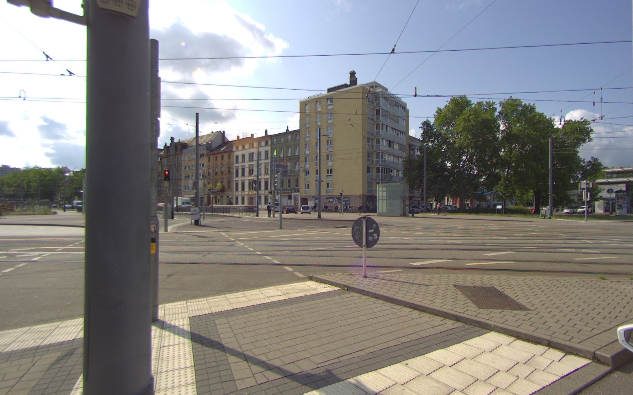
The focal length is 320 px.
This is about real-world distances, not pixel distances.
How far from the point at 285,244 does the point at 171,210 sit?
25.0m

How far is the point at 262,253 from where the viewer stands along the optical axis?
9.25 metres

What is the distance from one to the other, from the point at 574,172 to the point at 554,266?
6204 cm

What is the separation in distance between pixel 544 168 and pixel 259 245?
57055 millimetres

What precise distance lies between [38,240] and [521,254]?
53.0ft

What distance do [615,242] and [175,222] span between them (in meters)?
23.4

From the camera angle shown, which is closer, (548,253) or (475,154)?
(548,253)

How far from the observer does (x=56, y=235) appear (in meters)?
13.1

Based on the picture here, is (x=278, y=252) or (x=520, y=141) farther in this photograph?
(x=520, y=141)

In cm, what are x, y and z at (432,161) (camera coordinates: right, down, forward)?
(1997, -648, 5735)

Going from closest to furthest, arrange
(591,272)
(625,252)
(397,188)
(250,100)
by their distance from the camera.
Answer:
1. (250,100)
2. (591,272)
3. (625,252)
4. (397,188)

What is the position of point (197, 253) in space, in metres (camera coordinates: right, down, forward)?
(-3.33, 1.43, 8.94)

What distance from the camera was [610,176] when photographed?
7300 cm

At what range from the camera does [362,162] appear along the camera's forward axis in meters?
59.8

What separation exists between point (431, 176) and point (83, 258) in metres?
54.4

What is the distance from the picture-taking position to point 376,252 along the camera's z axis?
9.64 metres

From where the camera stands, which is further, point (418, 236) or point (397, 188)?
point (397, 188)

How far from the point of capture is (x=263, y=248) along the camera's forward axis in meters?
10.3

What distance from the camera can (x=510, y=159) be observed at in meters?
63.5

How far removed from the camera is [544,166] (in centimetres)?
5258

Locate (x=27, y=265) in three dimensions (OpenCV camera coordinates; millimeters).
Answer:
(-6510, 1409, 7259)

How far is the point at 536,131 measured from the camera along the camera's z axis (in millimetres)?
57118

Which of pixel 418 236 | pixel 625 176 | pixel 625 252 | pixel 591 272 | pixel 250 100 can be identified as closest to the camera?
pixel 250 100
